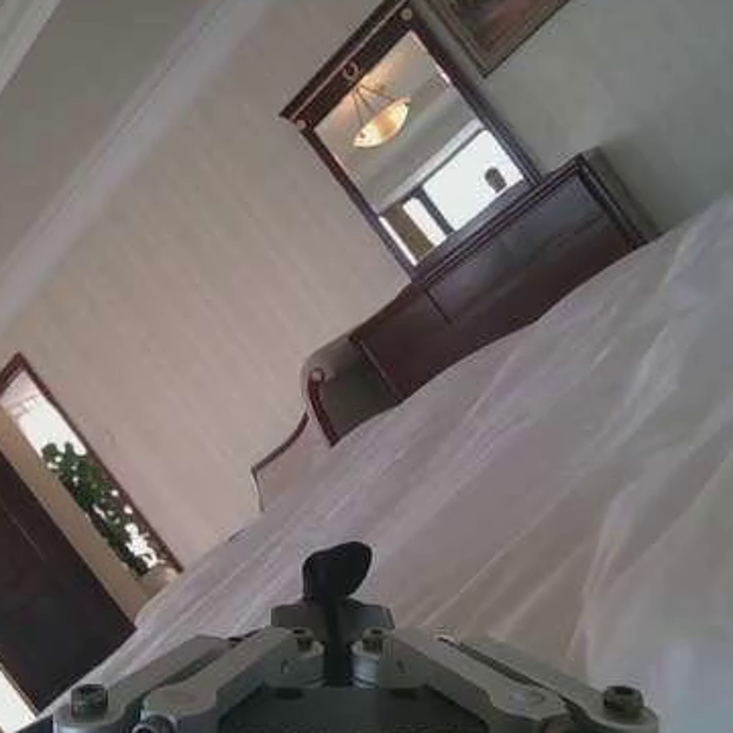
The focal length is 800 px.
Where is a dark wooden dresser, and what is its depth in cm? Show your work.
Position in the image: (548, 241)
Edges: (373, 363), (621, 189)
Span in pixels = sqrt((621 - 373)^2 + (363 - 189)^2) = 303 px
Physical span ≈ 115.4 cm
Distance = focal length * physical span / span in pixels = 800 * 115.4 / 303 = 304.7 cm
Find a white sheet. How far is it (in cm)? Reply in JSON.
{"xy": [679, 489], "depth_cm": 38.9}
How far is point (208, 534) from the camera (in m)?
4.74
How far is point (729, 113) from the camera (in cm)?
293.9
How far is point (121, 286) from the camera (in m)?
4.43
